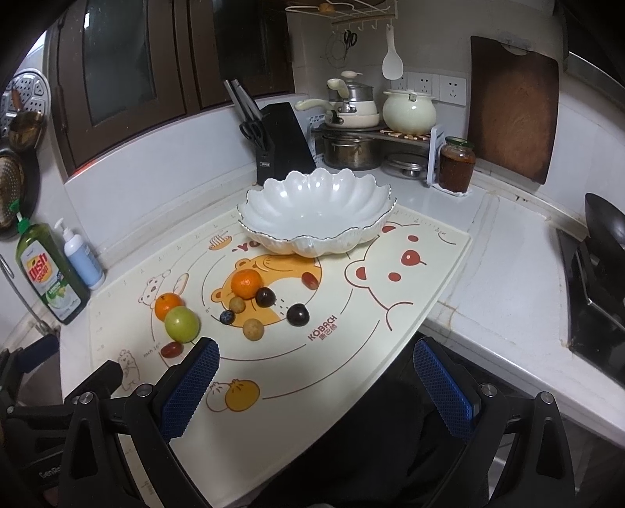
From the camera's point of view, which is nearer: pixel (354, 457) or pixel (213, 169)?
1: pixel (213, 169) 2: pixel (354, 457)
2
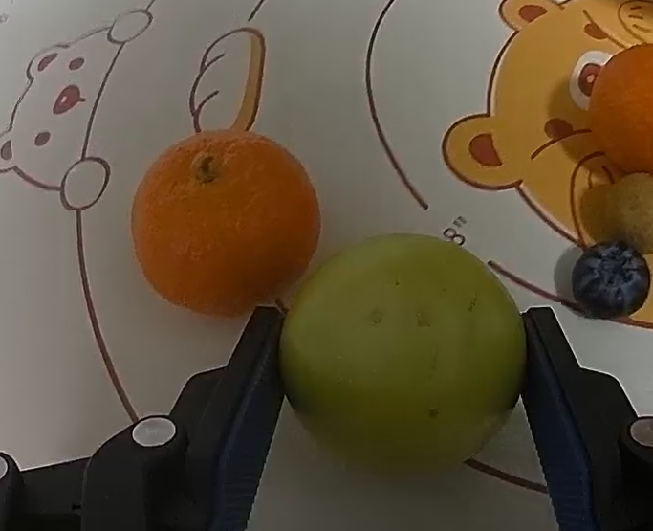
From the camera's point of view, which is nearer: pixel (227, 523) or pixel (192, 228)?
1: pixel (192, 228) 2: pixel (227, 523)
2
